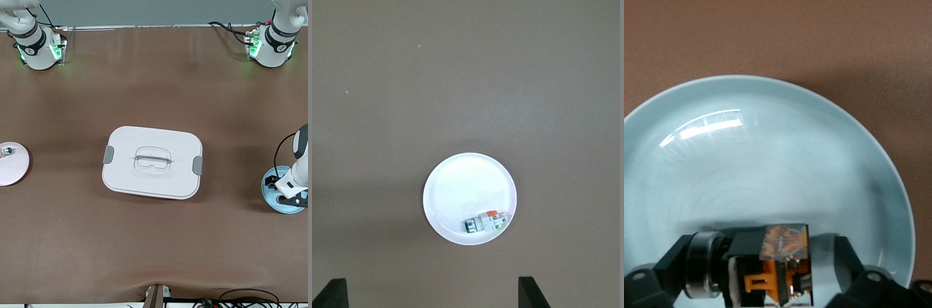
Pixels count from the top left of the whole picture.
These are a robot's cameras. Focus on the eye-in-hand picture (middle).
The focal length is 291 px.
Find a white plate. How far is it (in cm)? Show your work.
Position in the image: (450, 187)
Edge pixels: (436, 165), (503, 232)
Size in the image = √((503 - 436)² + (232 - 165)²) = 95 px
Real size ≈ 18.4 cm
Distance from the camera = focal length × real size / size in the image = 291 × 18.4 / 95 = 56.4 cm
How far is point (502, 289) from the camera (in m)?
0.608
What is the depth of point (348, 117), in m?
0.573
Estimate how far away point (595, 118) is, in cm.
56.9
